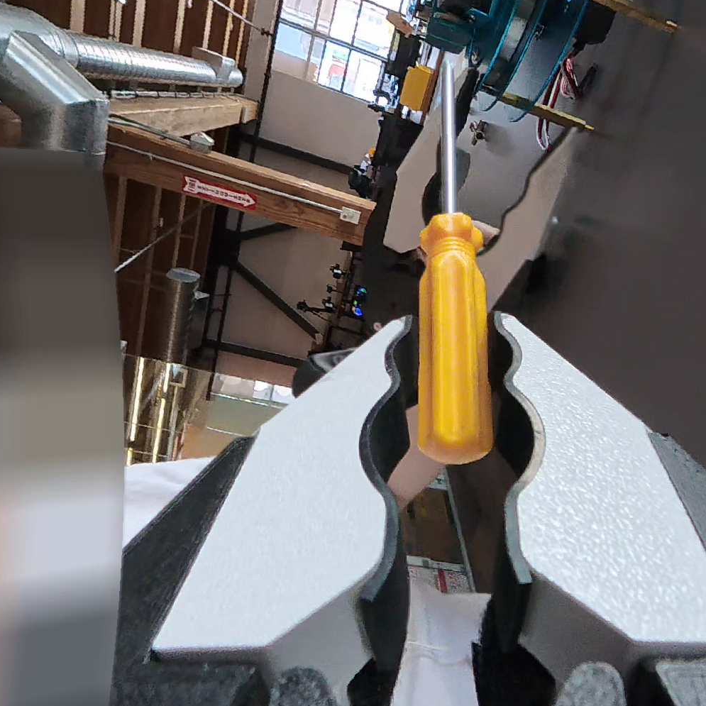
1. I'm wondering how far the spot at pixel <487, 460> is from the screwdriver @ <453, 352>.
131.6 inches
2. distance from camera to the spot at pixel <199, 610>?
2.8 inches
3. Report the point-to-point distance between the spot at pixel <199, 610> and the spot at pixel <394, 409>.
1.9 inches
